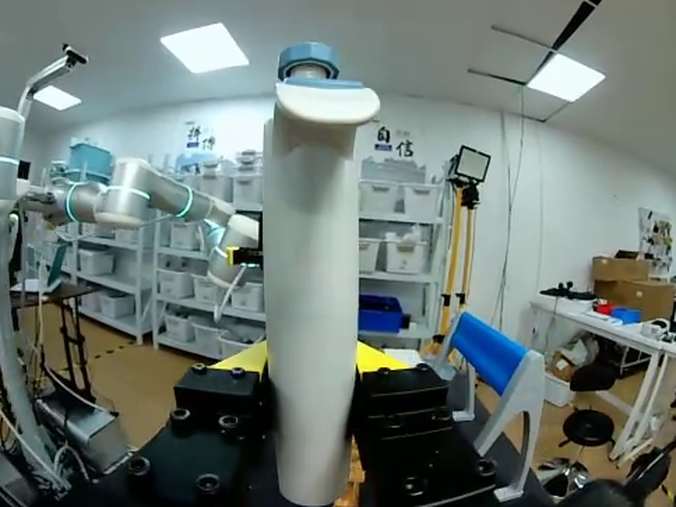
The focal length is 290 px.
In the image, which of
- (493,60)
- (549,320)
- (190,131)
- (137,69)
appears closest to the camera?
(493,60)

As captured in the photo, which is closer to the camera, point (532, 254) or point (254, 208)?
point (254, 208)

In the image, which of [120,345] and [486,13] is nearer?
[486,13]

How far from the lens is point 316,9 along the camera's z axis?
143.3cm

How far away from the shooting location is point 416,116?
2.570 metres

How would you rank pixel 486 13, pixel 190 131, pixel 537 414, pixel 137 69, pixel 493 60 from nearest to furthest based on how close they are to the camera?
1. pixel 537 414
2. pixel 486 13
3. pixel 493 60
4. pixel 137 69
5. pixel 190 131

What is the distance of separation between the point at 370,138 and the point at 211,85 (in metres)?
1.735

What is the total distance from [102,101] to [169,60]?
58.33 inches

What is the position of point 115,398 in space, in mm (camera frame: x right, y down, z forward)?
(-1406, 983, 1329)

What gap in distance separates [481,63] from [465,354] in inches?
91.93

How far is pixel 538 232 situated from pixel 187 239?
3.325 meters

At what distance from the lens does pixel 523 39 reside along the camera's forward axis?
135.0 centimetres

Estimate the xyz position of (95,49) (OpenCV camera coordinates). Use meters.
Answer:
(-2.073, -1.756, 1.412)

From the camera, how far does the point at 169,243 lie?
8.175 ft

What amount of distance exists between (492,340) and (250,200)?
6.755 ft

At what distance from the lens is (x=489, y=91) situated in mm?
2190

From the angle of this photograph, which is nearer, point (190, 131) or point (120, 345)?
point (120, 345)

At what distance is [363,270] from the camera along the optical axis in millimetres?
2052

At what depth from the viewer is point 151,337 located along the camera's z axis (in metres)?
2.476

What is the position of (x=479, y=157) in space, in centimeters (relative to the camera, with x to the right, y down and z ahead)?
(97.1, -63.1, 175.5)

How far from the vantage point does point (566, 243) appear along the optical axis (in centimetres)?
247.2

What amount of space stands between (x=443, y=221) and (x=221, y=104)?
2.540 metres

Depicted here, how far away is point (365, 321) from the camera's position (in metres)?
2.039
